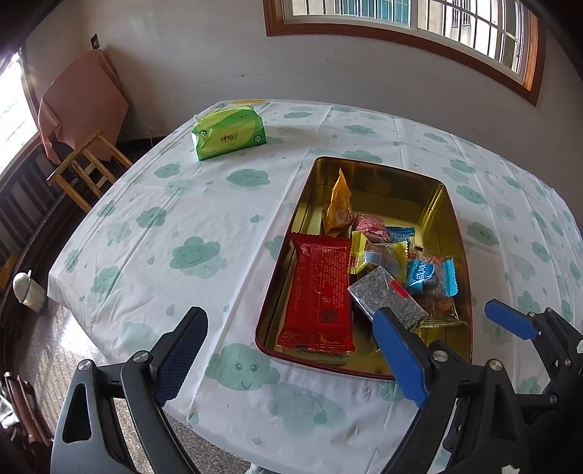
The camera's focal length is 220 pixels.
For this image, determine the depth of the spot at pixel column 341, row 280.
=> ~19.0 cm
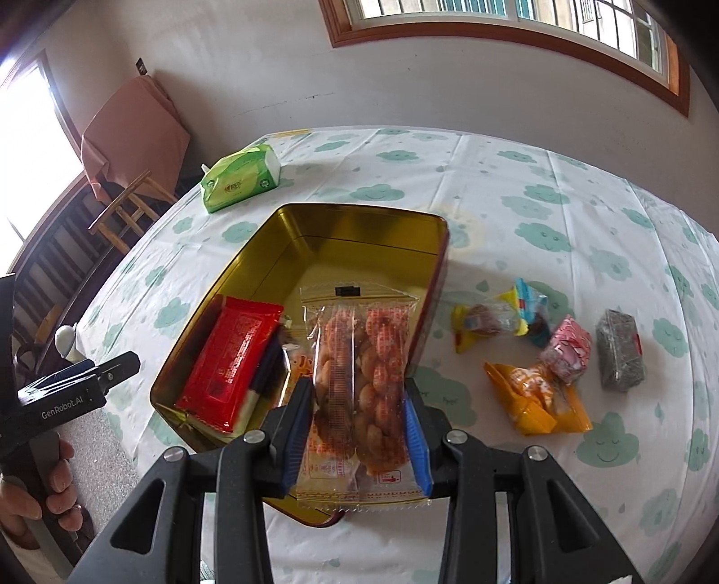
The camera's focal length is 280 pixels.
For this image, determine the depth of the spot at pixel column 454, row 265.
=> ~24.5 cm
